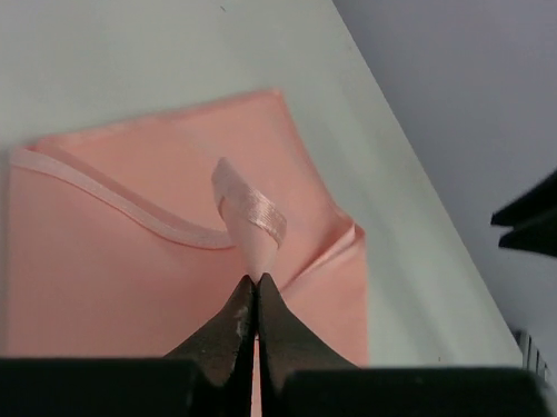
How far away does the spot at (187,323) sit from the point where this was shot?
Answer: about 272 mm
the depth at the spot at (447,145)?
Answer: about 728 mm
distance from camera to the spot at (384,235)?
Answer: about 518 mm
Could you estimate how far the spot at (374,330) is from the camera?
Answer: about 427 mm
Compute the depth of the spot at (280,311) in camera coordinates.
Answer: about 111 mm
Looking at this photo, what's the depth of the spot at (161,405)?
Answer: about 32 mm
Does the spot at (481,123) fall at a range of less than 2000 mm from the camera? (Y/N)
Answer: Y
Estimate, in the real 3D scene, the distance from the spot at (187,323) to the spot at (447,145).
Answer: about 591 mm
